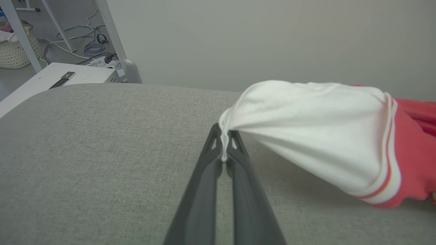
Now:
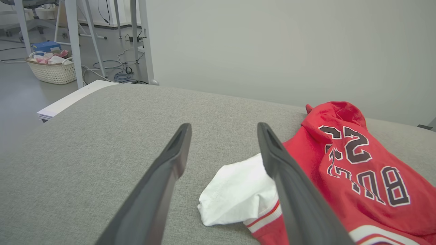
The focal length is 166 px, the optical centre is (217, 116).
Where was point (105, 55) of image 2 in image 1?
[70, 21]
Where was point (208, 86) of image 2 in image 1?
[212, 67]
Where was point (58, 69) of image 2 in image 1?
[6, 49]
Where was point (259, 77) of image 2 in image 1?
[295, 51]
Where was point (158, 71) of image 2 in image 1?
[131, 46]
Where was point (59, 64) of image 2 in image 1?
[4, 43]
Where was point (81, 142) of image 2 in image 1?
out of view
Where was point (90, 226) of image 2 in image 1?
out of view
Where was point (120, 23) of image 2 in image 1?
out of view
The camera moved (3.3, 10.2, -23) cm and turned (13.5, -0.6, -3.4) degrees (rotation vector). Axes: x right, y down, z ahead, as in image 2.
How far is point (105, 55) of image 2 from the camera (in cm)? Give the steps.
In image 1: (70, 21)
Lens distortion: too large to triangulate
Estimated depth ≈ 165.6 cm
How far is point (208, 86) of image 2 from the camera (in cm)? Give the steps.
In image 1: (212, 67)
Lens distortion: small
With the camera's turn undone = (212, 67) rotated by (-13.5, 0.6, 3.4) degrees = (216, 107)
Parallax in y = 107 - 86 = 21 px
Pixels from centre = 107 - 116 = -9 px
Depth = (focal length · move down - pixels from centre · move ahead) / parallax = (166 · 10.2 - (-9) · (-23)) / 21 = (1693.2 - 207) / 21 = 1486.2 / 21 = 70.8 cm
